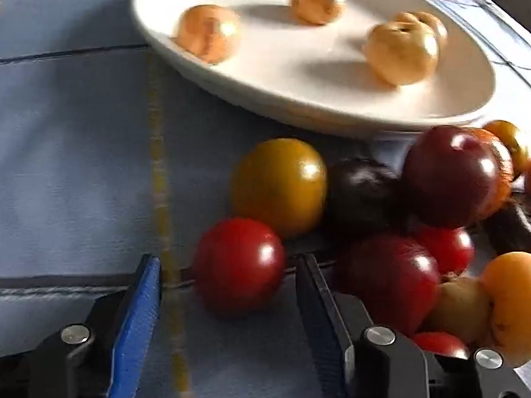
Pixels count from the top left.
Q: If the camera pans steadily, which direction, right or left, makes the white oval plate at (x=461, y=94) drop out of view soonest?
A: Left
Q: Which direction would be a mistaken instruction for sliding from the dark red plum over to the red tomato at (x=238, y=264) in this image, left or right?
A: Right
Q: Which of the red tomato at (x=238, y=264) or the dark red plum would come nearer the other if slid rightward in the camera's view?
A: The red tomato
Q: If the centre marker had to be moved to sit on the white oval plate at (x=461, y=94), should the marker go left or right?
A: Right
